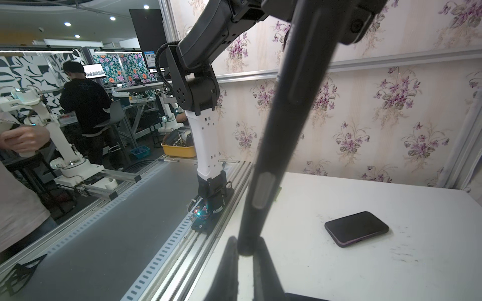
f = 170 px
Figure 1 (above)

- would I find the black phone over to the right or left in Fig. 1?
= right
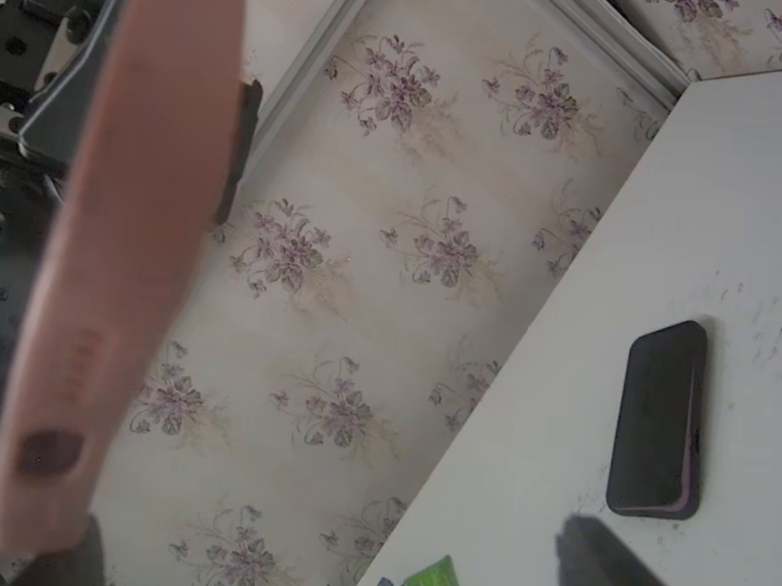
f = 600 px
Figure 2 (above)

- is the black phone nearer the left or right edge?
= right
